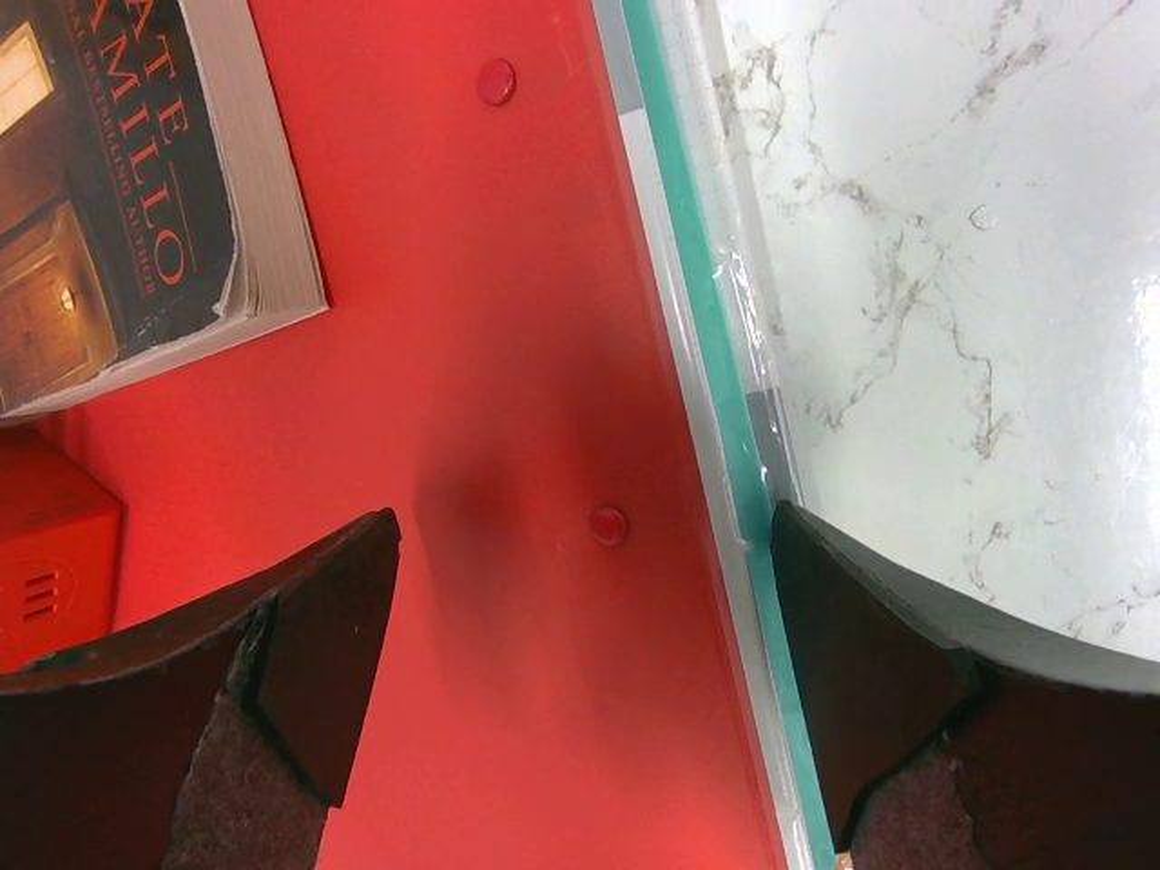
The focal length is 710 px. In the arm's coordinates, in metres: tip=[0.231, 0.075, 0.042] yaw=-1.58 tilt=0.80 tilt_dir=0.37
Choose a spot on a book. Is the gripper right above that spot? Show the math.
Book: pixel (158, 245)
Going straight down, the gripper lands at: (582, 526)
Error right in the image ≈ -0.097 m
Error up in the image ≈ 0.060 m
Image right, in the arm's axes = (cos(yaw), sin(yaw)) = (cos(-1.58), sin(-1.58)) = (-0.009, -1.000)
Image up, in the arm's axes = (-sin(yaw), cos(yaw)) = (1.000, -0.009)
Move = error right · image right + error up · image up = -0.097 · (-0.009, -1.000) + 0.060 · (1.000, -0.009) = (0.061, 0.096) m
Goal = tip + move = (0.231, 0.075) + (0.061, 0.096) = (0.292, 0.171) m
Distance to move = √(0.061² + 0.096²) = 0.114 m
Lined up (within 0.02 m)? 0.114 ≥ 0.02, so no
